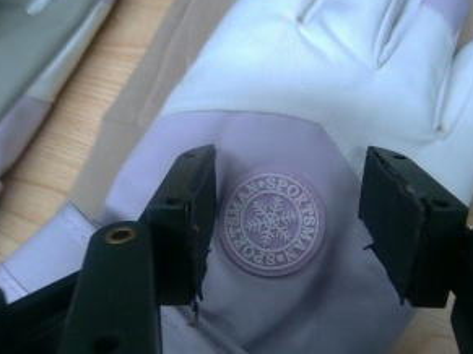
Give me the width of the round snowflake badge at pixel (272, 223), please. 2.9 cm
I want to know how far the round snowflake badge at pixel (272, 223) is from the camera. 9.6 cm
